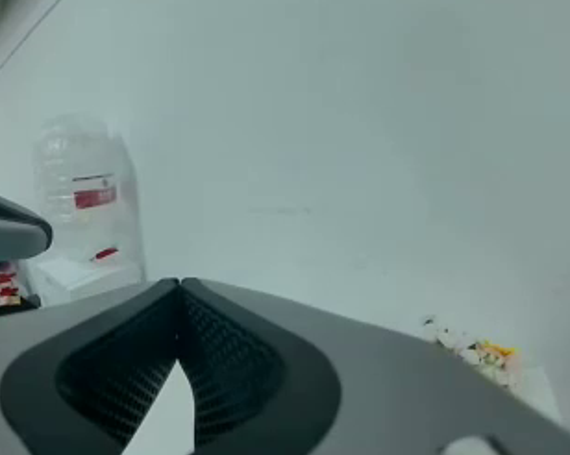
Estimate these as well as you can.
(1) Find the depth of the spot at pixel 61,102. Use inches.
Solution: 36.1 in
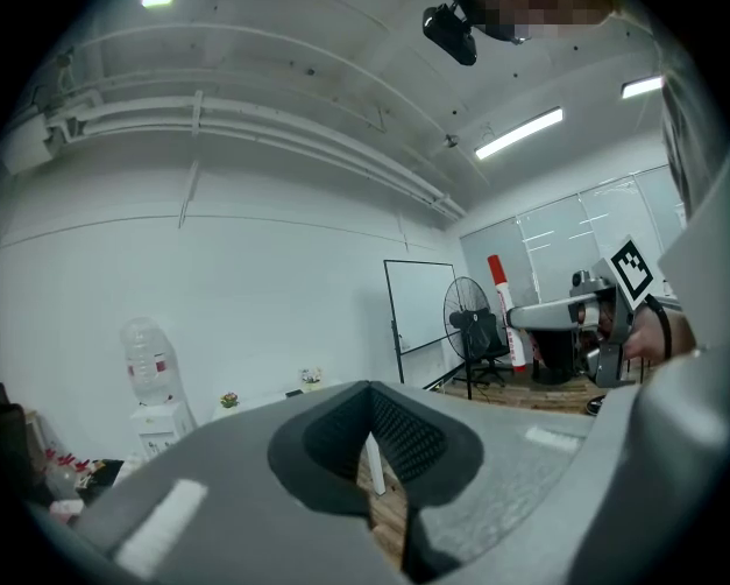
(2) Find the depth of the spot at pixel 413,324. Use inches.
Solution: 63.0 in
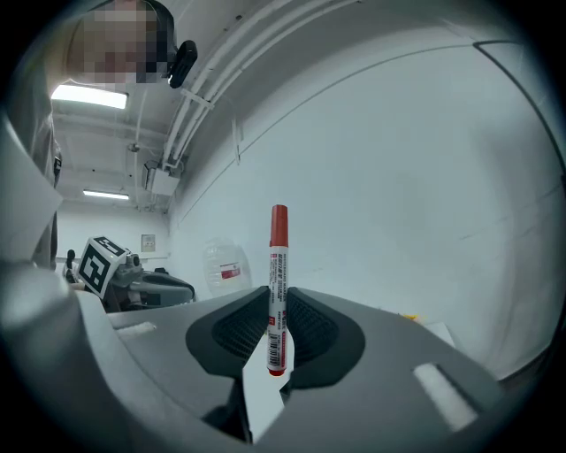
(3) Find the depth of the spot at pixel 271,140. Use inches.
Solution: 35.2 in
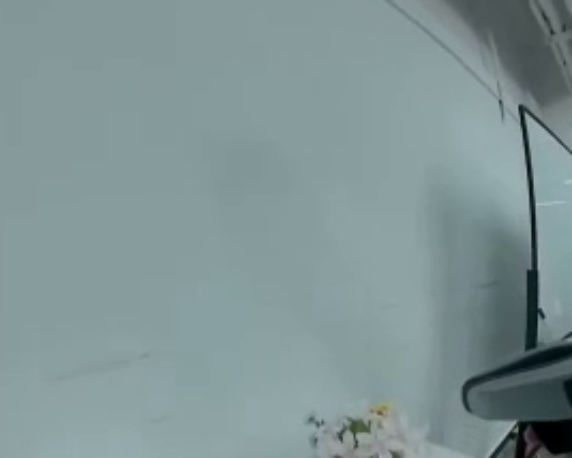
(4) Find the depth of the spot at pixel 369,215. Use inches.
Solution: 33.7 in
